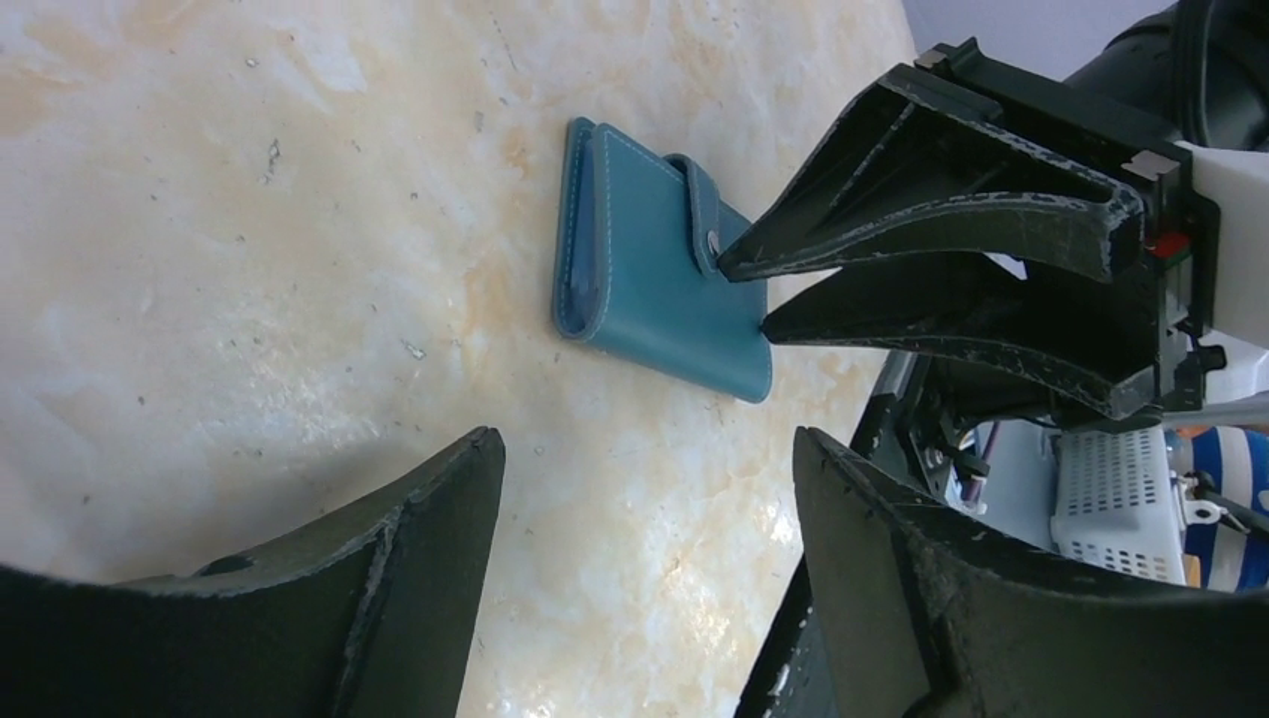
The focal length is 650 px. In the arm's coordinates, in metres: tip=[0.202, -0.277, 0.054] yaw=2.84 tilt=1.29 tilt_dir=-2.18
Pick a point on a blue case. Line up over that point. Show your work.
Blue case: pixel (645, 302)
Where the gripper would land: (522, 460)
Error right in the image: about 0.030 m
Error up in the image: about 0.051 m
Image right, in the arm's axes = (cos(yaw), sin(yaw)) = (cos(2.84), sin(2.84)) = (-0.955, 0.297)
Image up, in the arm's axes = (-sin(yaw), cos(yaw)) = (-0.297, -0.955)
Move = error right * image right + error up * image up = 0.030 * (-0.955, 0.297) + 0.051 * (-0.297, -0.955) = (-0.044, -0.040) m
New position = tip + move = (0.202, -0.277) + (-0.044, -0.040) = (0.158, -0.317) m
Distance to move = sqrt((-0.044)^2 + (-0.040)^2) = 0.059 m
Lined up before moving (within 0.02 m)? 0.059 >= 0.02, so no
